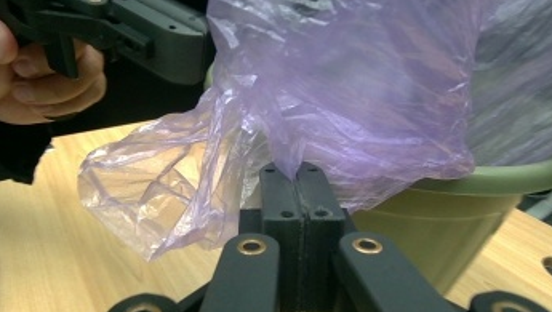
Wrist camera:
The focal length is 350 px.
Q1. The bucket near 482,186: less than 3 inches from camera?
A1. No

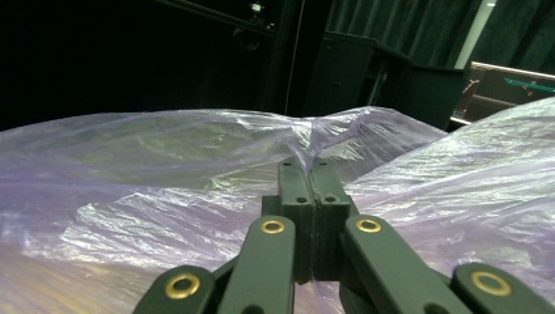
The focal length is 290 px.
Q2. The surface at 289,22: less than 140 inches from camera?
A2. Yes

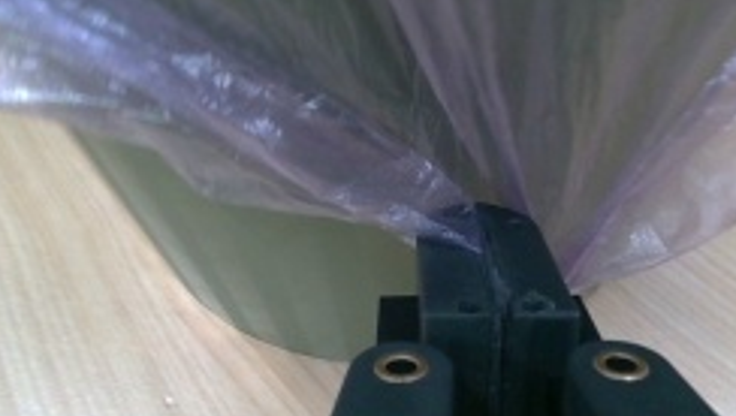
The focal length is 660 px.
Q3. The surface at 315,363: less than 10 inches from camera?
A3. Yes

